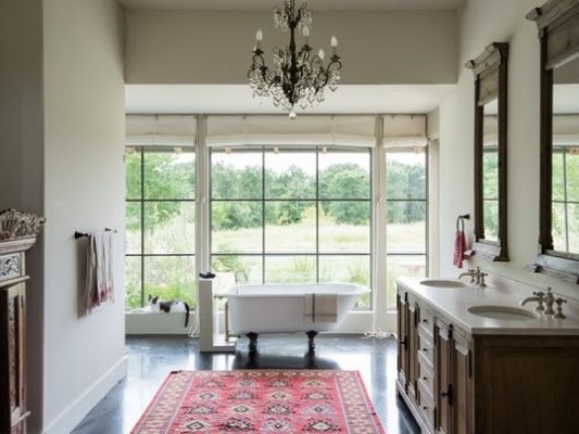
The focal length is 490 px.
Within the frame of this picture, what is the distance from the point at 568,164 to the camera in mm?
2634

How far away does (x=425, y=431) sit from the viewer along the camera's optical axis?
10.5ft

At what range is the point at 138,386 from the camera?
4312 millimetres

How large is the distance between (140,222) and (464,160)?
392 cm

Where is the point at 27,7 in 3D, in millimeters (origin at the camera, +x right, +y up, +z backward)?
(-1609, 1292, -3046)

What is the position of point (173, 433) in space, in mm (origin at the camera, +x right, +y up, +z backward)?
(-788, -1470, -3356)

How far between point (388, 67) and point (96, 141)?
266 cm

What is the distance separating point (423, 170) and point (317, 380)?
3.05 meters

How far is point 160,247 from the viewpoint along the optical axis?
618 centimetres

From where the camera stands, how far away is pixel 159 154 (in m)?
6.18

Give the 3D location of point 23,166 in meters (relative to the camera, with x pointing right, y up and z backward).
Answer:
(-1.65, 0.31, -3.07)

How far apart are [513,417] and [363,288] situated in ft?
10.9

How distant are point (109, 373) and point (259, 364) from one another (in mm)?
1426

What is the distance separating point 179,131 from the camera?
19.8ft

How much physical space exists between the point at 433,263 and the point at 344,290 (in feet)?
3.87

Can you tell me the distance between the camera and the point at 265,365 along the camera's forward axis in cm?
488

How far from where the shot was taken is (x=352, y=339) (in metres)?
5.86

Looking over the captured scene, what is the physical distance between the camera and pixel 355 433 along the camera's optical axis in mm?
3320

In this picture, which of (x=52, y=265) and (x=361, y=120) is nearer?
(x=52, y=265)

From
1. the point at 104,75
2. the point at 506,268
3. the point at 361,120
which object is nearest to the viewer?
the point at 506,268

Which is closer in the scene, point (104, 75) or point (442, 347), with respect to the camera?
point (442, 347)

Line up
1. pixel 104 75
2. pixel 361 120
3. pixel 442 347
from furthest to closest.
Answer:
pixel 361 120
pixel 104 75
pixel 442 347

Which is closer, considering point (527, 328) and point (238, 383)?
point (527, 328)
